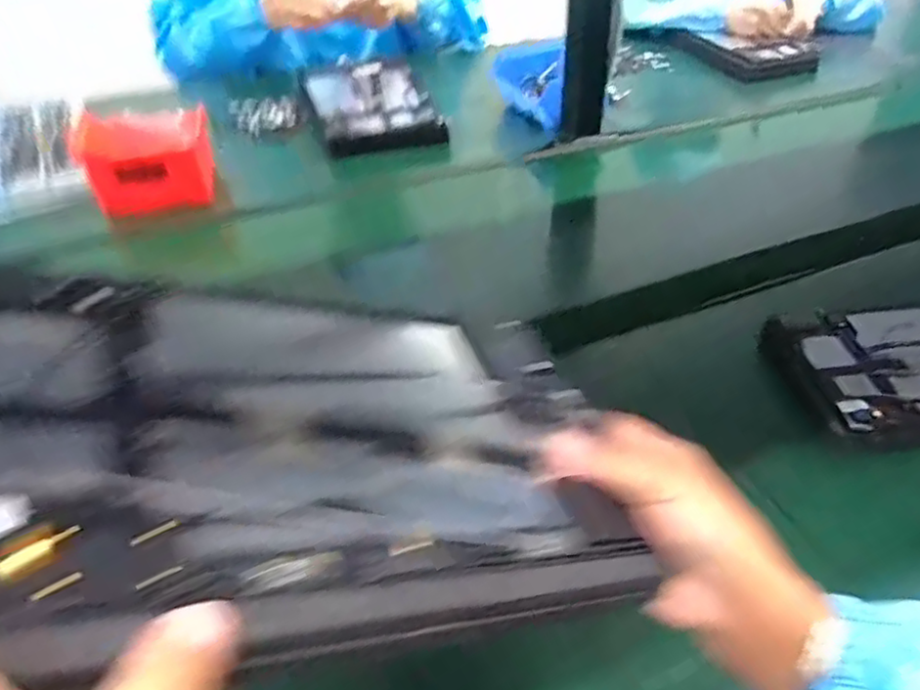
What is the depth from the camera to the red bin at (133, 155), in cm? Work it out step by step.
Edges: (70, 155), (214, 155)
Actual size across the line of sight ≈ 15.6 cm
Apparent size = 214 - 70 = 144 px
Focal length ≈ 680 px
Depth = focal length · actual size / apparent size = 680 · 15.6 / 144 = 73.7 cm
